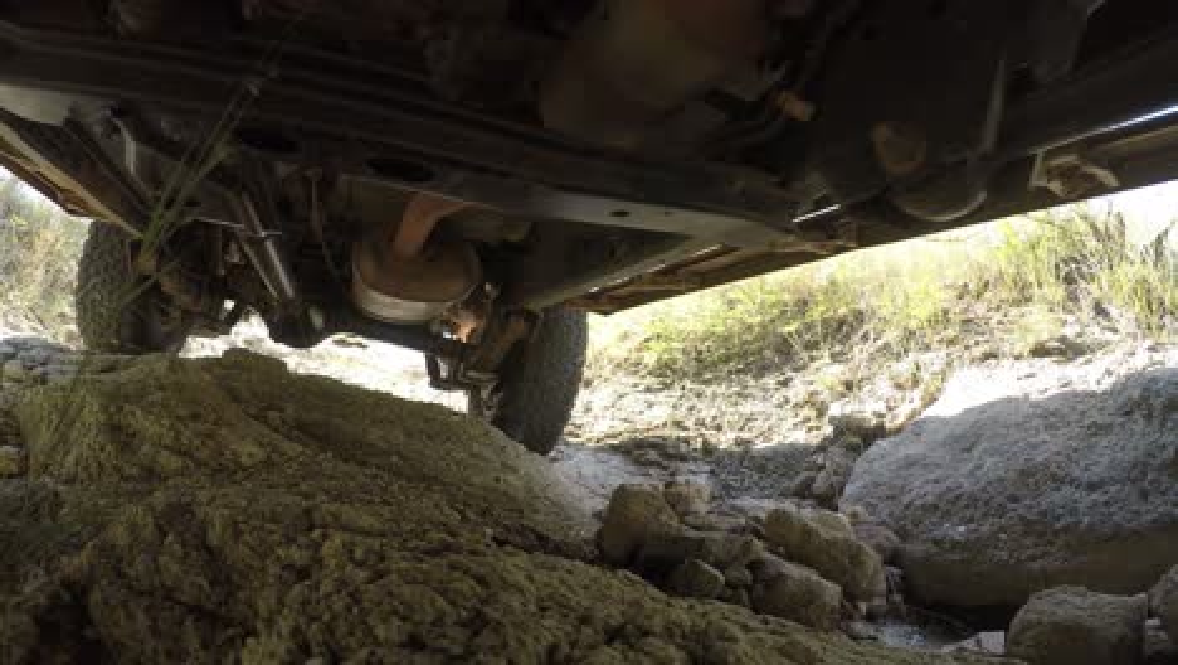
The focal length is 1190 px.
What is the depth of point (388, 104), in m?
2.074
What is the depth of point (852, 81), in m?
2.097
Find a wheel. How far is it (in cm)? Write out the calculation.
Pixel: (537, 384)
Opposite edges: (509, 434), (577, 313)
Apparent size = sqrt((577 - 509)^2 + (434 - 313)^2) = 139 px
Actual size ≈ 43.4 cm
Distance from the camera = focal length * actual size / apparent size = 1190 * 43.4 / 139 = 371.6 cm
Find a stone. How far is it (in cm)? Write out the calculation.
Pixel: (695, 547)
Opposite edges: (635, 557), (763, 547)
Apparent size = sqrt((763 - 635)^2 + (557 - 547)^2) = 128 px
Actual size ≈ 26.0 cm
Distance from the camera = focal length * actual size / apparent size = 1190 * 26.0 / 128 = 241.7 cm
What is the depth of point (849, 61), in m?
2.102
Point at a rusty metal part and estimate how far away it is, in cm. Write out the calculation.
Pixel: (414, 265)
Opposite edges: (363, 311), (469, 205)
Apparent size = sqrt((469 - 363)^2 + (311 - 205)^2) = 150 px
Actual size ≈ 39.2 cm
Distance from the camera = focal length * actual size / apparent size = 1190 * 39.2 / 150 = 311.0 cm
